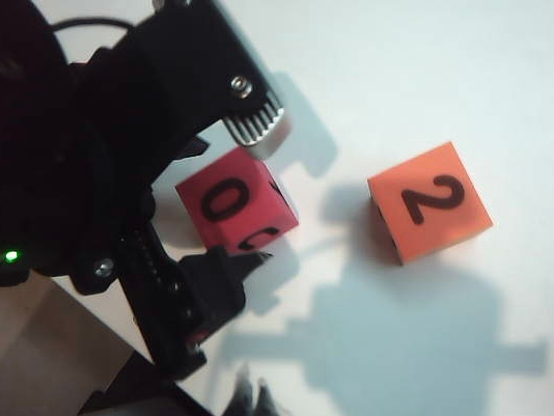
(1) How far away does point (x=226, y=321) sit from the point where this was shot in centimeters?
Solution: approx. 18.7 centimeters
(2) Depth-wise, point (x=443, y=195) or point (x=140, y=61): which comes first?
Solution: point (x=140, y=61)
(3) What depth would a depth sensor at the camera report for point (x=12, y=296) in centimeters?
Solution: approx. 123.6 centimeters
